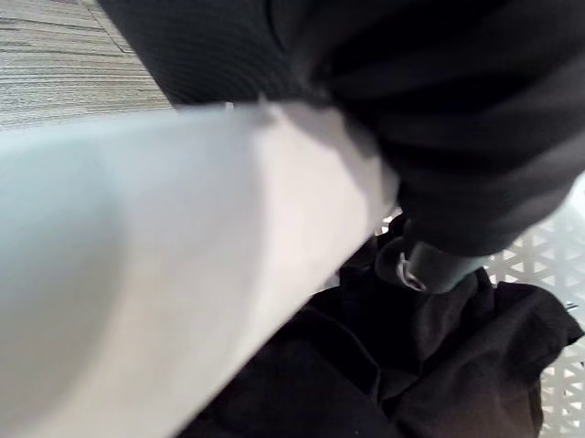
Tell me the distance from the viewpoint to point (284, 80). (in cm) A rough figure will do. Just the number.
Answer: 6
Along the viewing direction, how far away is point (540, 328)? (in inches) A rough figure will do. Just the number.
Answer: 6
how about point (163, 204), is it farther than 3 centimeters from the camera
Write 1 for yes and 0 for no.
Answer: 1
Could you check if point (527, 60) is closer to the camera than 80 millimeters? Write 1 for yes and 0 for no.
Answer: 1
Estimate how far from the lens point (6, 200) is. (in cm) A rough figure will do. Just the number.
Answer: 4
